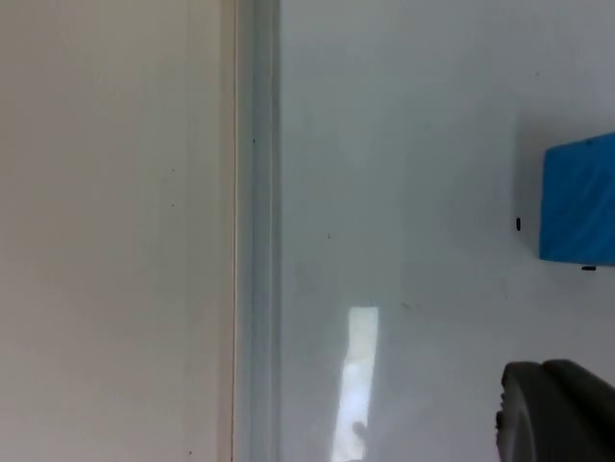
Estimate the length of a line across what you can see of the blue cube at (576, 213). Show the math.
Actual size ≈ 5.1 cm
Opposite edges: (576, 141), (576, 264)
Size in the image = 264 − 141 = 123 px
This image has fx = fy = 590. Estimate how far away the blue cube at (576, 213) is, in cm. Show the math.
Distance from the camera = focal length × actual size ÷ size in the image = 590 × 5.1 ÷ 123 = 24.5 cm
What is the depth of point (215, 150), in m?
0.230
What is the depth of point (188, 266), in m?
0.224
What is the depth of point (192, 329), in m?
0.223
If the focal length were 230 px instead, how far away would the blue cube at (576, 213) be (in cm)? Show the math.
Distance from the camera = focal length × actual size ÷ size in the image = 230 × 5.1 ÷ 123 = 9.5 cm
